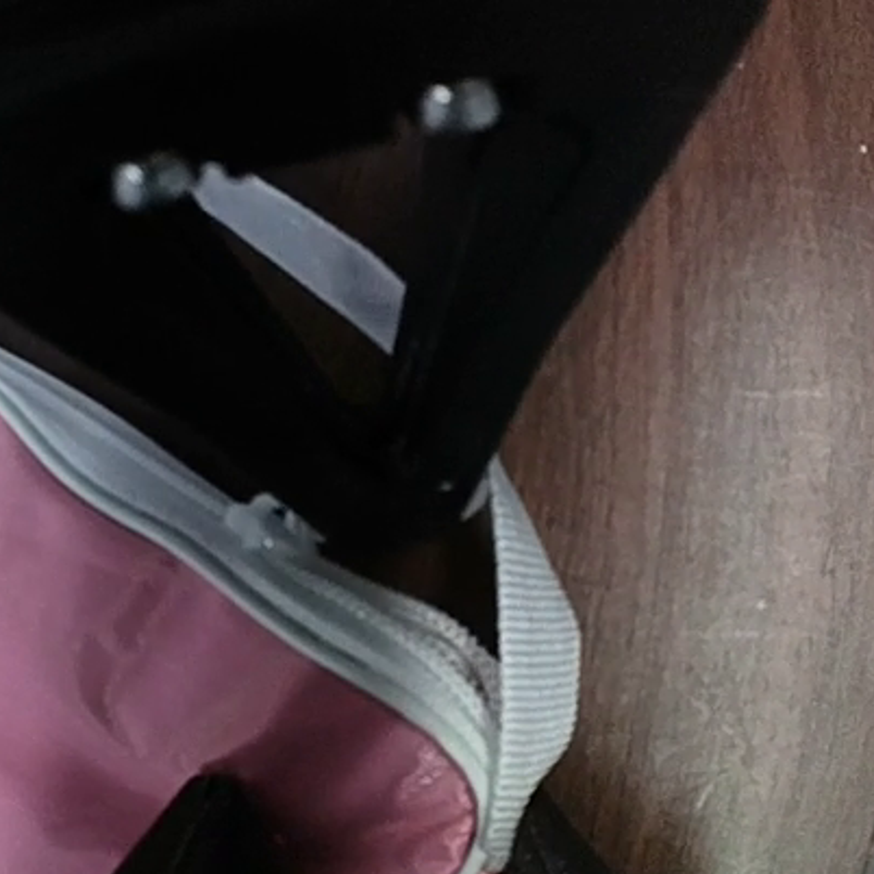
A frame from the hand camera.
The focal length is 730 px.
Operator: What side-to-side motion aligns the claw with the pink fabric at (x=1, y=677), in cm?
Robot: 6.2 cm to the left
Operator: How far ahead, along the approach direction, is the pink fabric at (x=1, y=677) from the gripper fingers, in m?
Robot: 0.021 m
